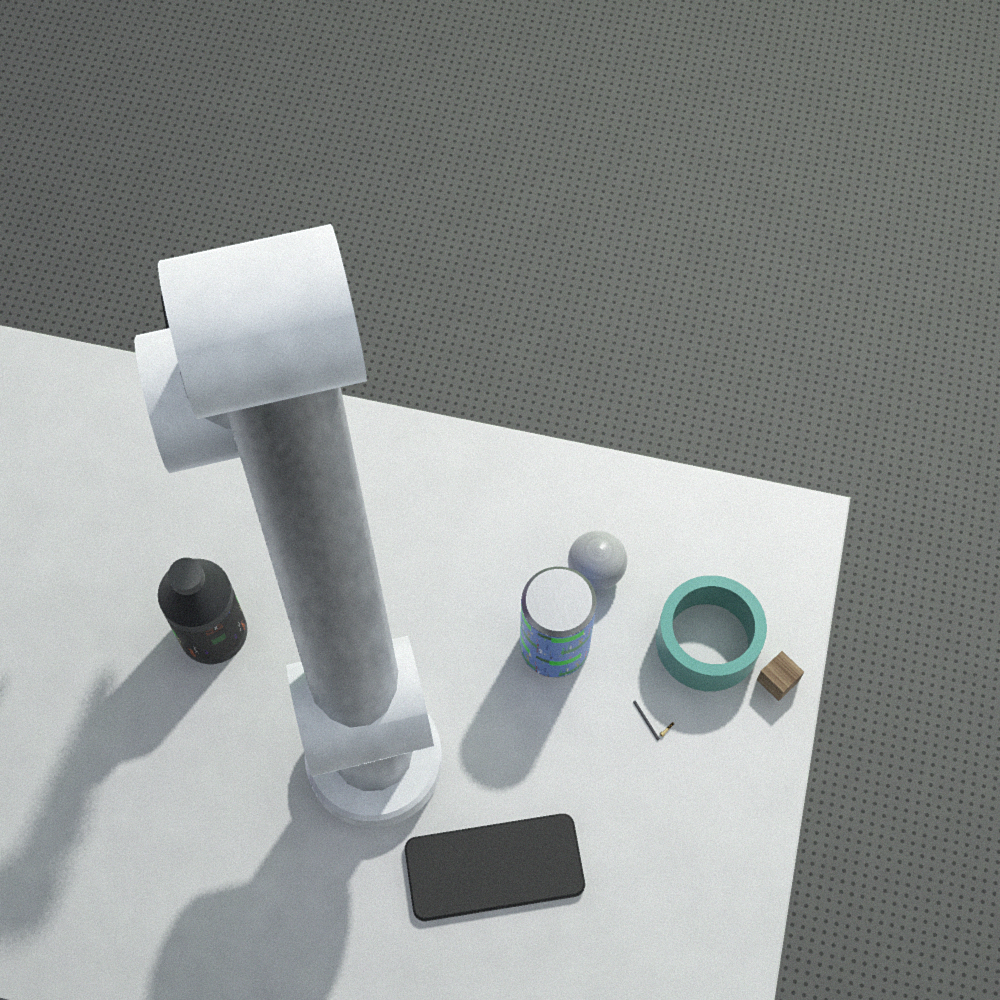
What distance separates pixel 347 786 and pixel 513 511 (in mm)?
320

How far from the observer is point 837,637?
2.433 meters

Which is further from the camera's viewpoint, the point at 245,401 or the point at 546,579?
the point at 546,579

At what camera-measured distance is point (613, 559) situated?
1.511m

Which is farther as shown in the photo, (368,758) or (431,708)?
(431,708)

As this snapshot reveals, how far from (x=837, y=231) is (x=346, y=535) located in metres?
1.839

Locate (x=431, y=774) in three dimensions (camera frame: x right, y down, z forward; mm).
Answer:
(-61, 244, 1445)

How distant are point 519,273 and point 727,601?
126.9 cm

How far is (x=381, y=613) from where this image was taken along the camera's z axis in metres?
1.193

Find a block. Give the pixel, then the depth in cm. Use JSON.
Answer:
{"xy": [780, 675], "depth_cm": 149.0}

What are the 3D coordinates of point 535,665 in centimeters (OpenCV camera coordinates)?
(3.3, 15.3, 150.0)

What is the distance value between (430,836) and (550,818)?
10.8cm

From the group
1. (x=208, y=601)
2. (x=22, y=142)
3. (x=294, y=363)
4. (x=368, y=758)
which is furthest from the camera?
(x=22, y=142)

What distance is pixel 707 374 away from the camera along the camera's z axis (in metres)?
2.615

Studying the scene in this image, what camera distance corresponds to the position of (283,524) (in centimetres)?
105.6

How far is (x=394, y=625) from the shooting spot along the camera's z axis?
5.050ft

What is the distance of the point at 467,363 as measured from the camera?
2623 millimetres

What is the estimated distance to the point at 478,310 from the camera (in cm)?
266.4
